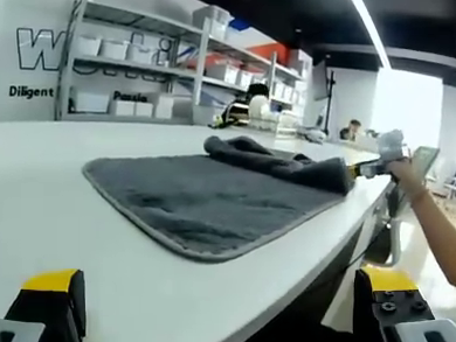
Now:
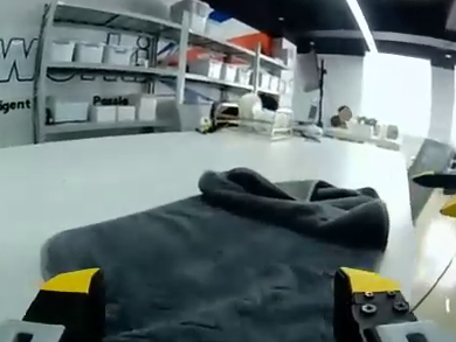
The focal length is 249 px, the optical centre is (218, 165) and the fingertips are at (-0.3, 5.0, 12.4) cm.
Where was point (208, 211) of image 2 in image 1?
[209, 161]
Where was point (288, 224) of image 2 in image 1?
[268, 172]
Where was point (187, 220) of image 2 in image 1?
[192, 163]
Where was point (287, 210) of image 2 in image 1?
[266, 162]
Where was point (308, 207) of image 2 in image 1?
[283, 161]
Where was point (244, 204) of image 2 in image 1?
[236, 157]
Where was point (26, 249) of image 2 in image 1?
[69, 165]
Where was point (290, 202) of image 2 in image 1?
[269, 157]
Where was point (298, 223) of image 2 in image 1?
[275, 171]
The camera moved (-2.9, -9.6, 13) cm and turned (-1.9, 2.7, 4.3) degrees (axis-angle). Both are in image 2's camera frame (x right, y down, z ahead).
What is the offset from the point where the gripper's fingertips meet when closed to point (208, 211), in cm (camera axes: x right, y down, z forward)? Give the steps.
Same point in image 1: (209, 161)
Lens distortion: small
Without the rotation = (209, 161) rotated by (1.9, -2.7, -4.3) degrees = (197, 154)
Parallax in y = 154 - 211 = -57 px
Pixels from centre = 154 - 165 = -11 px
Depth = (focal length · move down - pixels from centre · move ahead) / parallax = (249 · (-9.6) - (-11) · 13) / (-57) = (-2390.4 - (-143)) / (-57) = -2247.4 / (-57) = 39.4 cm
Right of the camera ≈ -1.5 cm
Down from the camera ≈ 7.5 cm
Offset = (right, down, depth) - fingertips = (-1.5, 7.5, 39.4) - (-0.3, 5.0, 12.4) = (-1.2, 2.5, 27.0) cm
Is that point where the fingertips would close? no
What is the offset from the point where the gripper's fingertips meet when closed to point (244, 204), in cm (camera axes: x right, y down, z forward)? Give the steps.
Same point in image 1: (236, 157)
Lens distortion: small
Without the rotation = (236, 157) rotated by (1.9, -2.7, -4.3) degrees = (223, 148)
Parallax in y = 148 - 204 = -56 px
Pixels from centre = 148 - 165 = -17 px
Depth = (focal length · move down - pixels from centre · move ahead) / parallax = (249 · (-9.6) - (-17) · 13) / (-56) = (-2390.4 - (-221)) / (-56) = -2169.4 / (-56) = 38.7 cm
Right of the camera ≈ 4.2 cm
Down from the camera ≈ 6.3 cm
Offset = (right, down, depth) - fingertips = (4.2, 6.3, 38.7) - (-0.3, 5.0, 12.4) = (4.5, 1.3, 26.3) cm
Is that point where the fingertips would close? no
